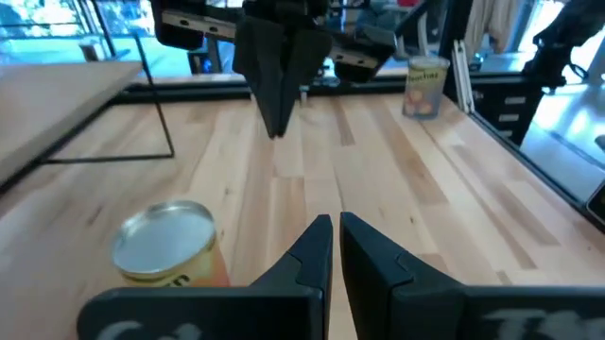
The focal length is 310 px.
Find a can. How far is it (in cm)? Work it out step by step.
Location: (427, 74)
Edges: (421, 118), (430, 57)
Span in pixels = √((430 − 421)² + (118 − 57)²) = 62 px
Physical span ≈ 10.6 cm
Depth = focal length × physical span ÷ span in pixels = 310 × 10.6 ÷ 62 = 53.0 cm
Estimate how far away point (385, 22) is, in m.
2.099
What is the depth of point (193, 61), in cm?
229.2
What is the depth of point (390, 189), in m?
0.404
